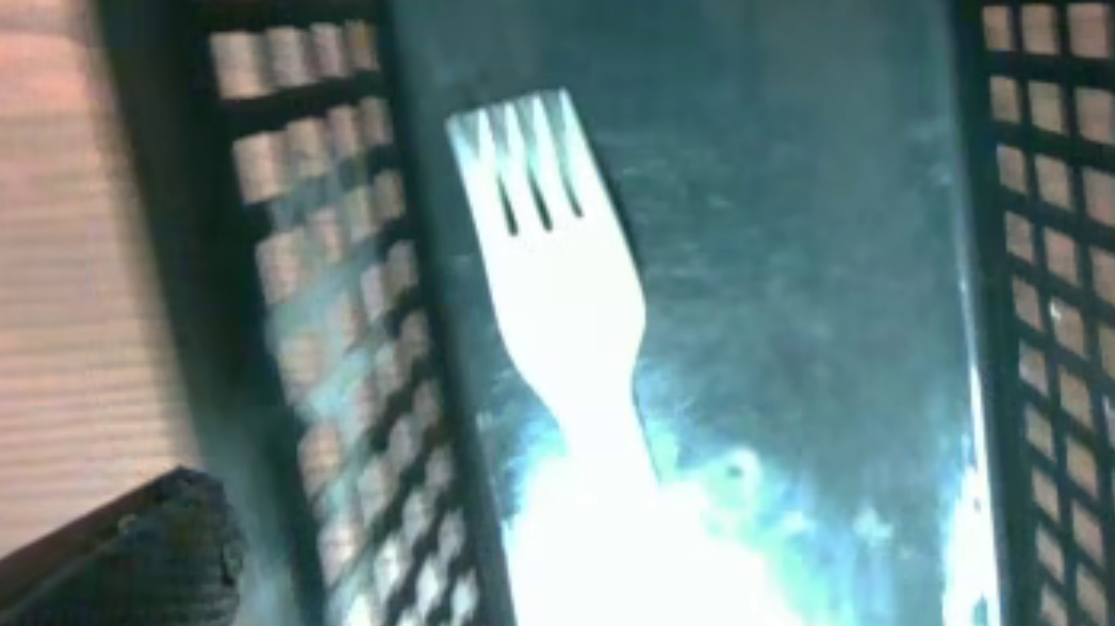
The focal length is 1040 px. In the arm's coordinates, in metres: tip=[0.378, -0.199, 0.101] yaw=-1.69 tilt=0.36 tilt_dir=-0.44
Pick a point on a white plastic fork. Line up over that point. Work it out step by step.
White plastic fork: at (554, 244)
Going straight down, the gripper lands at: (638, 277)
Error right in the picture ≈ -0.016 m
Error up in the picture ≈ 0.006 m
Picture right, in the arm's axes = (cos(yaw), sin(yaw)) = (cos(-1.69), sin(-1.69)) = (-0.119, -0.993)
Picture up, in the arm's axes = (-sin(yaw), cos(yaw)) = (0.993, -0.119)
Move = error right * picture right + error up * picture up = -0.016 * (-0.119, -0.993) + 0.006 * (0.993, -0.119) = (0.008, 0.015) m
Goal = tip + move = (0.378, -0.199) + (0.008, 0.015) = (0.386, -0.184) m
Distance to move = sqrt(0.008^2 + 0.015^2) = 0.017 m
Already lined up (within 0.02 m)? 0.017 < 0.02, so yes
